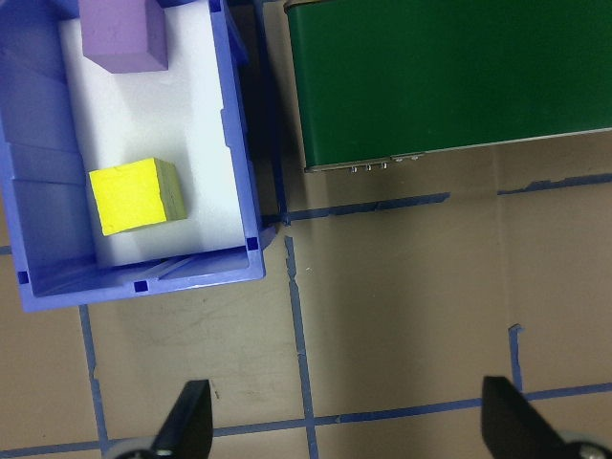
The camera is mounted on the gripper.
In reality, the yellow block located at x=133, y=195 is 80 millimeters wide.
